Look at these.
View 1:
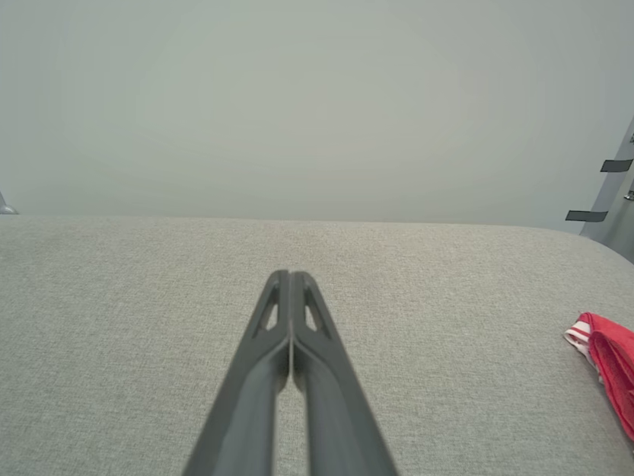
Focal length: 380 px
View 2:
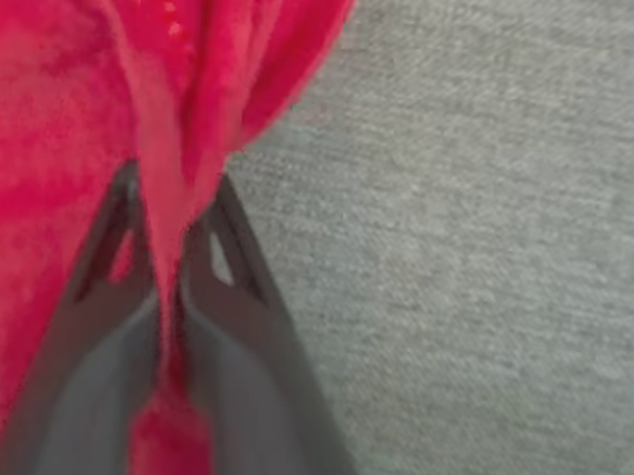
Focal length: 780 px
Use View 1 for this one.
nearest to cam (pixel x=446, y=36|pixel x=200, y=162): pixel x=446, y=36
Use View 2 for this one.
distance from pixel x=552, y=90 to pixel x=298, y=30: 1.5 inches
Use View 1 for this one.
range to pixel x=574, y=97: 23.2 inches
